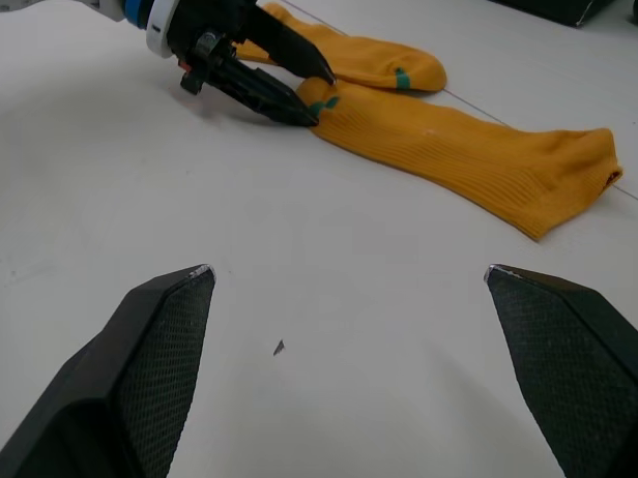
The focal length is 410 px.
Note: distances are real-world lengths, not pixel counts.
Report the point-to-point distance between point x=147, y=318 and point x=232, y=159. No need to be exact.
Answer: Around 0.19 m.
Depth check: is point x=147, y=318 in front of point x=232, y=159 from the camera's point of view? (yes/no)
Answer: Yes
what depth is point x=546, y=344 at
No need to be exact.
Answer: 0.08 m from the camera.
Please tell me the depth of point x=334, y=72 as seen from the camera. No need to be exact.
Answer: Maybe 0.31 m.
